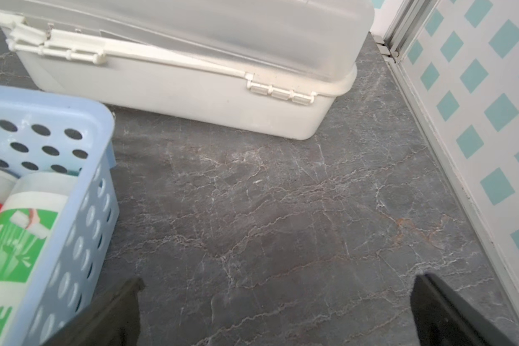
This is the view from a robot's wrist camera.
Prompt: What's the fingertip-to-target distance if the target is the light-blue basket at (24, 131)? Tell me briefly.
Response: Looks like 14.9 centimetres.

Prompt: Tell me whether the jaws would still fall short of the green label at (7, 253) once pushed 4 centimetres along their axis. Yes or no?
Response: no

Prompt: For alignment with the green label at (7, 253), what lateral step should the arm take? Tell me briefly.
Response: Close to 11.9 centimetres left.

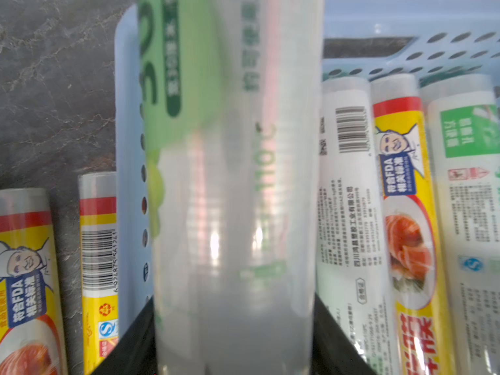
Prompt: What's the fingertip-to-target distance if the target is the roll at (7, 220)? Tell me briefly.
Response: Looks like 14.6 centimetres.

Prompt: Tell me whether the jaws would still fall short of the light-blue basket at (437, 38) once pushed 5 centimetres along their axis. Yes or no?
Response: yes

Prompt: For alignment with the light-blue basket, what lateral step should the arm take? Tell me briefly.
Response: Close to 11.2 centimetres right.

